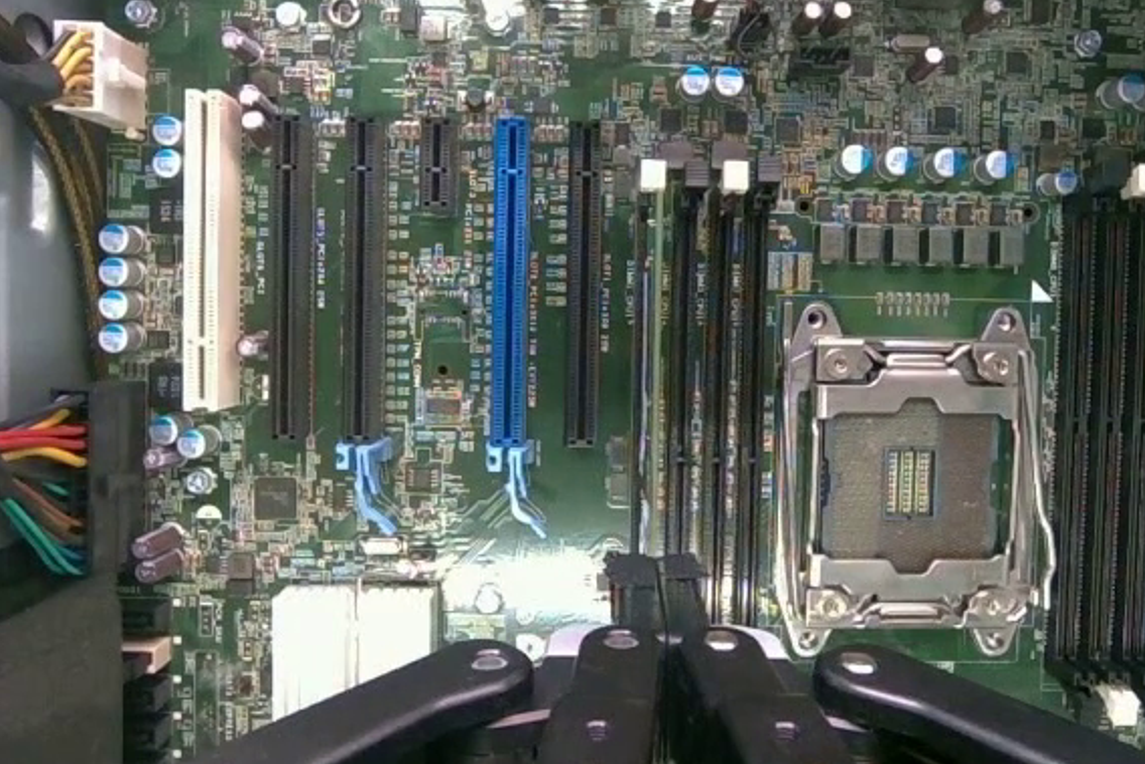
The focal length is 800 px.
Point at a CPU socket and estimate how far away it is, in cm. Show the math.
Pixel: (912, 515)
Endpoints: (914, 339), (914, 627)
Apparent span = 627 − 339 = 288 px
Real span ≈ 8.3 cm
Distance from the camera = focal length × real span / apparent span = 800 × 8.3 / 288 = 23.1 cm
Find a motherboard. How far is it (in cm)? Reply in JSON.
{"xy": [795, 281], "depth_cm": 22.9}
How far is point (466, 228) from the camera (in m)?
0.226
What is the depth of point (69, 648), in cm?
18.4
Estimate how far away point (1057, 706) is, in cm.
23.6
